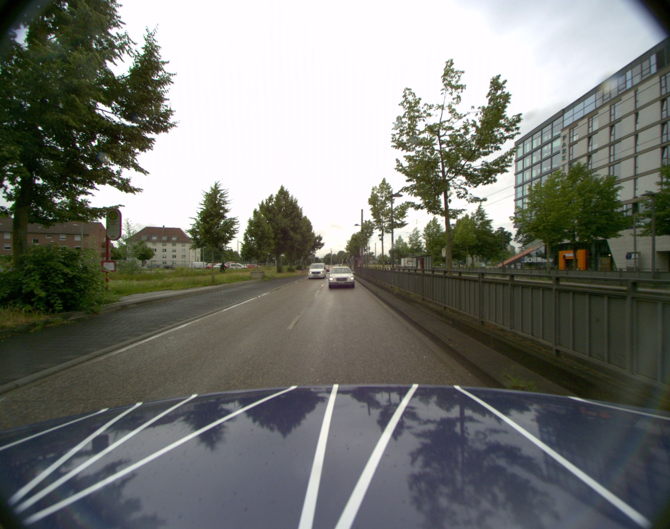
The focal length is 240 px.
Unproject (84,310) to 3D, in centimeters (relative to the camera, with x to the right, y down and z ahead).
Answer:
(-709, 122, 662)

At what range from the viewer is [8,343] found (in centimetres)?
493

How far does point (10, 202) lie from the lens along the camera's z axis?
21.5 feet

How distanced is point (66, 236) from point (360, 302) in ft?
280

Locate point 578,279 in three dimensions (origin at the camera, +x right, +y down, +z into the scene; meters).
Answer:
(15.11, 0.77, 14.70)

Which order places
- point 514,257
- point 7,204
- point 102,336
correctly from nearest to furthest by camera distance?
point 102,336, point 7,204, point 514,257

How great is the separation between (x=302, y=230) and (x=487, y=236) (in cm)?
3410

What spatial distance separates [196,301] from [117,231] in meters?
3.91

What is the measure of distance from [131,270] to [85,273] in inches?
768

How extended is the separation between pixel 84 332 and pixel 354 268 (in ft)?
107

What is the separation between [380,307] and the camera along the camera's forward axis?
29.0 feet

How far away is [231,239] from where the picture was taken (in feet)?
54.9

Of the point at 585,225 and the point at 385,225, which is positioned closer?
the point at 385,225

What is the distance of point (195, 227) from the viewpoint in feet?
55.4

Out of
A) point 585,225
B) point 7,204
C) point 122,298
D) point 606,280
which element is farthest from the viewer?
point 585,225

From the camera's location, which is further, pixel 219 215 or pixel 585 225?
pixel 585 225

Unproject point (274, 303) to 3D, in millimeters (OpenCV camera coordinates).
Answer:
(-2750, 1622, 10532)

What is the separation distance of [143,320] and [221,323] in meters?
2.34

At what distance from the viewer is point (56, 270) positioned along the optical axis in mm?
6292

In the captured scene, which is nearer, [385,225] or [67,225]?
[67,225]

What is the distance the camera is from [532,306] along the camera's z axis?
9.95 ft

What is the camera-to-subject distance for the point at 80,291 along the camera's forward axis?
21.7 ft

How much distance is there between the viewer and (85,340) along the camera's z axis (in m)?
5.15
